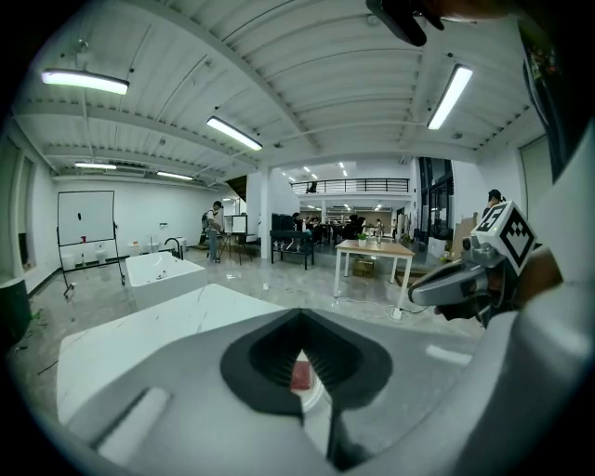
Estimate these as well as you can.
<question>What is the distance between the camera and the spot at (x=350, y=261)?
A. 3.2 metres B. 1.9 metres</question>
<answer>A. 3.2 metres</answer>
<question>I want to know how far the spot at (x=375, y=247) is from the camera.
A. 1.2 metres B. 1.8 metres</question>
<answer>B. 1.8 metres</answer>
<question>Not the pixel distance, the real one: how far is the spot at (x=374, y=266) from the spot at (x=272, y=289)?
A. 0.7 metres B. 0.4 metres C. 1.3 metres D. 2.3 metres</question>
<answer>D. 2.3 metres</answer>
<question>What distance separates the spot at (x=272, y=289) from the camera?
A. 4.8 metres B. 1.0 metres C. 0.5 metres D. 2.2 metres</question>
<answer>D. 2.2 metres</answer>
<question>Depth of the spot at (x=192, y=273) from the viewer?
A. 1.2 metres B. 0.8 metres</question>
<answer>A. 1.2 metres</answer>
<question>Compared to the spot at (x=370, y=137), how much farther from the lens is the spot at (x=374, y=266)?
A. 0.4 metres B. 2.0 metres C. 0.6 metres D. 1.1 metres</question>
<answer>C. 0.6 metres</answer>
<question>Let me check the distance from the spot at (x=370, y=137) to the spot at (x=350, y=261).
A. 2.8 metres B. 0.3 metres C. 1.3 metres D. 0.6 metres</question>
<answer>A. 2.8 metres</answer>
<question>How far is the spot at (x=233, y=222) from me, looking through this camera?
A. 3.3 metres B. 0.6 metres C. 1.1 metres D. 1.9 metres</question>
<answer>A. 3.3 metres</answer>
